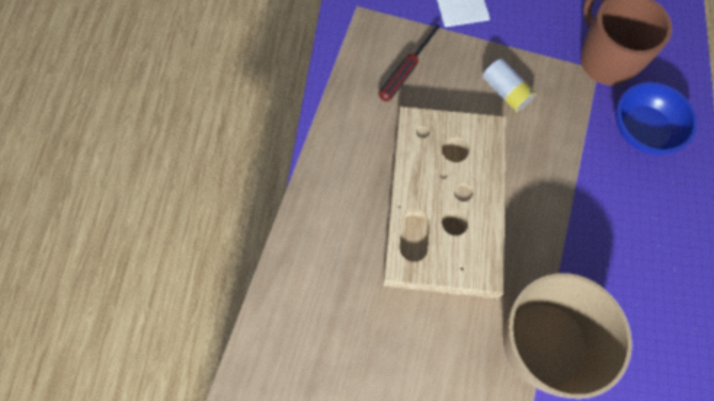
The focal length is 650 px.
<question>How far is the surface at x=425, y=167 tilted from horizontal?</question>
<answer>0°.</answer>
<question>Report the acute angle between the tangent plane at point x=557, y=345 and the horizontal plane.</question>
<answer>0°.</answer>
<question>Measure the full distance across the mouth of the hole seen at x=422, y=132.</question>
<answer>0.016 metres.</answer>
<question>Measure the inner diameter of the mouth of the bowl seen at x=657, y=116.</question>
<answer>0.085 metres.</answer>
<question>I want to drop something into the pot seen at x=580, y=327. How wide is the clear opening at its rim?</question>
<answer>0.109 metres.</answer>
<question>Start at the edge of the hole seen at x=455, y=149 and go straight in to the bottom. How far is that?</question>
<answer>0.027 metres.</answer>
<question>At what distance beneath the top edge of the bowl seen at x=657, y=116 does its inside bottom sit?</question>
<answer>0.027 metres.</answer>
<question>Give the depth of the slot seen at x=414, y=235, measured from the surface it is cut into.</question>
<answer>0.020 metres.</answer>
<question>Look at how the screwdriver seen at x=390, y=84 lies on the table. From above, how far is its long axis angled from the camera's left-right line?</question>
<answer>55°.</answer>
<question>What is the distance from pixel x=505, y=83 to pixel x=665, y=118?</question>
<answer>0.203 metres.</answer>
